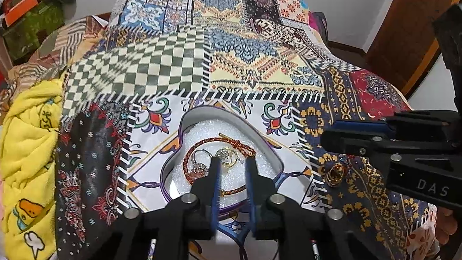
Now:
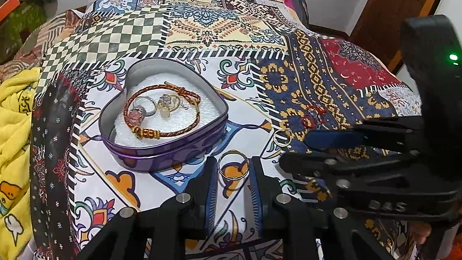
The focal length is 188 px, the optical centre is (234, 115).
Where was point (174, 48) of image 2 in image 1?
[219, 88]
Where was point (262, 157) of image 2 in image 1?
[303, 203]
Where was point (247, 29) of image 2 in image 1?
[287, 67]
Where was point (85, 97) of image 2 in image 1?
[127, 137]
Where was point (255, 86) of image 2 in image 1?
[296, 130]
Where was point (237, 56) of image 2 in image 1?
[280, 99]
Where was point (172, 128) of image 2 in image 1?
[233, 184]
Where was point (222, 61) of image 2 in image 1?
[266, 104]
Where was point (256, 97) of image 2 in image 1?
[297, 143]
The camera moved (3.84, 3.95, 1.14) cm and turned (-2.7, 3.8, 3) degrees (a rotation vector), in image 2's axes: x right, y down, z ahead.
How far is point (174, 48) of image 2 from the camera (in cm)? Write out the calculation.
Match in image 1: (219, 88)
Lens distortion: too large to triangulate
Estimated depth ≈ 21.1 cm
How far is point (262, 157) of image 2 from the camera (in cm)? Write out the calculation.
Match in image 1: (303, 203)
Lens distortion: too large to triangulate
Estimated depth ≈ 16.2 cm
